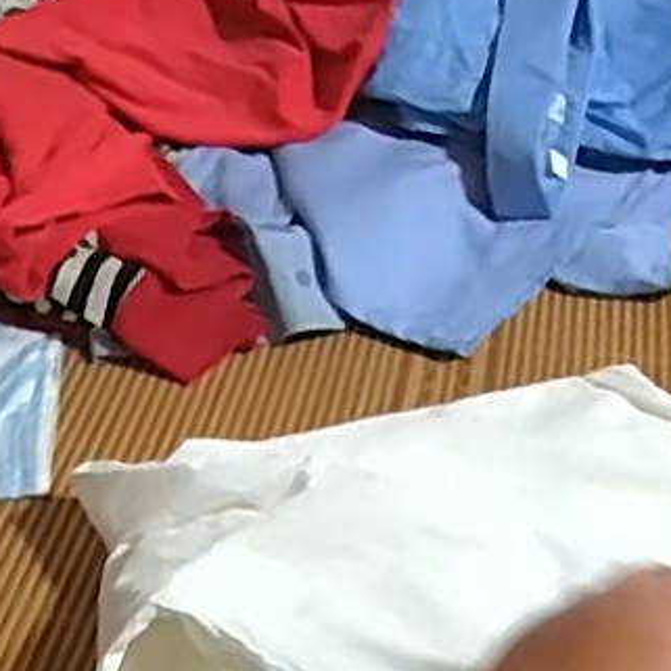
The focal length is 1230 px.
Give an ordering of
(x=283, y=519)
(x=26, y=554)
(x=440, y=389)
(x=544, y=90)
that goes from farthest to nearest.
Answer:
(x=544, y=90), (x=440, y=389), (x=26, y=554), (x=283, y=519)

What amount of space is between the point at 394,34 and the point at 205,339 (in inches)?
9.18

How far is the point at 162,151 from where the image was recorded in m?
0.77

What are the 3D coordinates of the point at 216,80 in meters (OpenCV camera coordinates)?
(-0.076, -0.164, 0.805)

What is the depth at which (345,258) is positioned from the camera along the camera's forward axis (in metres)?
0.70

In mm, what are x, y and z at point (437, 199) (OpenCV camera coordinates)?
(62, -82, 742)

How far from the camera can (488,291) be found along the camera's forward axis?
70.2 cm

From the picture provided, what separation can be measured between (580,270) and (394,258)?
0.354 feet

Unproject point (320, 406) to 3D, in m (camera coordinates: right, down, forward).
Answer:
(-0.008, 0.038, 0.657)

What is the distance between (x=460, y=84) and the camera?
2.471 ft

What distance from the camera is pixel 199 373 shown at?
0.67 meters

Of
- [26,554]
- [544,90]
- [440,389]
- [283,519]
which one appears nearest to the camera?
[283,519]

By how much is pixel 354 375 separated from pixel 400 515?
0.541ft

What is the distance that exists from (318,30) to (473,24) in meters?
0.10

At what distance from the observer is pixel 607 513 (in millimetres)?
535

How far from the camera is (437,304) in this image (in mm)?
691

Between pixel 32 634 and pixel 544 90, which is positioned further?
pixel 544 90

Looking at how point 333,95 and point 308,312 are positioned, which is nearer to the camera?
point 308,312

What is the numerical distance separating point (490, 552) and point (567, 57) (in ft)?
1.26

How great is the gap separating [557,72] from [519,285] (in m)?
0.14

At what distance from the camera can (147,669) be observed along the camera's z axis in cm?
50.0

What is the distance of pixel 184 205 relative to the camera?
0.72 meters

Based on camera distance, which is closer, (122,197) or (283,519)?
(283,519)
